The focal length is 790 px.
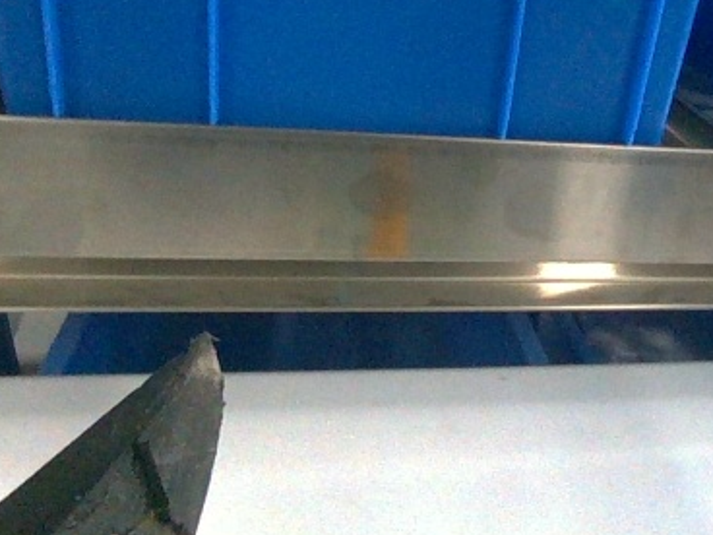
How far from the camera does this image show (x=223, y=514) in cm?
41.1

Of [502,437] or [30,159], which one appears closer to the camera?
[30,159]

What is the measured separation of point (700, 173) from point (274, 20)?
225mm

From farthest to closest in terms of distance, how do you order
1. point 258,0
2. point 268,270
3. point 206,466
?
1. point 268,270
2. point 258,0
3. point 206,466

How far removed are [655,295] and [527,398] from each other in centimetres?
10.5

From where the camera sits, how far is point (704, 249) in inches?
16.04

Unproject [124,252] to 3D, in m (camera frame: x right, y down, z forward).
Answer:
(-0.107, -0.008, 0.384)

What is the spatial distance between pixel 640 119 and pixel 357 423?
23.3 centimetres

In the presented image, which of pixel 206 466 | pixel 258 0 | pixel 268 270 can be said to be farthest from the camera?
pixel 268 270

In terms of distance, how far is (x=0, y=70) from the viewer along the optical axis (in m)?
0.354

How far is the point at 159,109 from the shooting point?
14.02 inches

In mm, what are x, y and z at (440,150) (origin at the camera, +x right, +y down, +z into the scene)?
(40, -55, 363)

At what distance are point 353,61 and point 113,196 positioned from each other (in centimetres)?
12.4

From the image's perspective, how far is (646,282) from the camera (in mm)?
432

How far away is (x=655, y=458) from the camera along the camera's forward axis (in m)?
0.450

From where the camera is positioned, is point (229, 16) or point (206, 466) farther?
point (229, 16)

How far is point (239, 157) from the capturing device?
1.180 feet

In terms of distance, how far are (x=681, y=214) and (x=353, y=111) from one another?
0.595 feet

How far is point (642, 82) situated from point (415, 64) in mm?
110

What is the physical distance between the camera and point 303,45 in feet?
1.125

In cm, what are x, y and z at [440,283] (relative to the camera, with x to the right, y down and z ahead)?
(4.6, 0.9, 41.8)

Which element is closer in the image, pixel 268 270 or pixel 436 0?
pixel 436 0

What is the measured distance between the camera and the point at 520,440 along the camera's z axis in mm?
456
